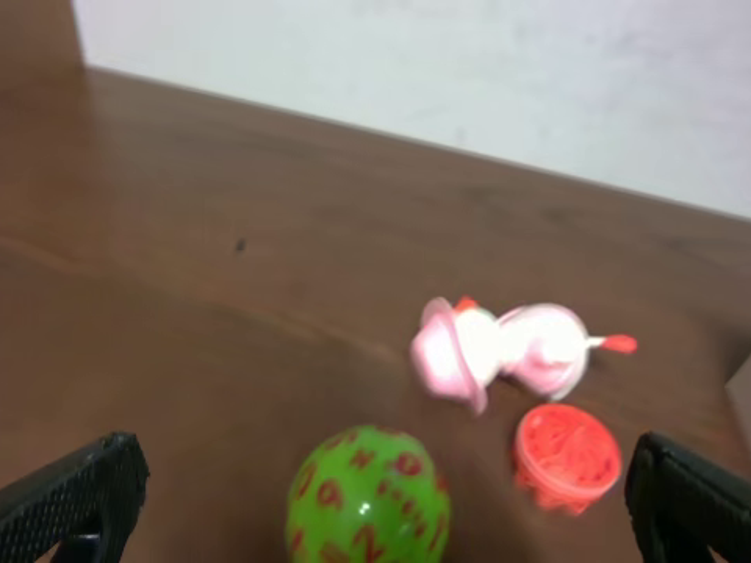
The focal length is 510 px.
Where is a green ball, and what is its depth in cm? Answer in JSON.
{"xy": [368, 499], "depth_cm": 17.9}
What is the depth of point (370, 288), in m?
0.373
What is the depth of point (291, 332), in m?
0.328
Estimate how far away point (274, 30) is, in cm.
56.7
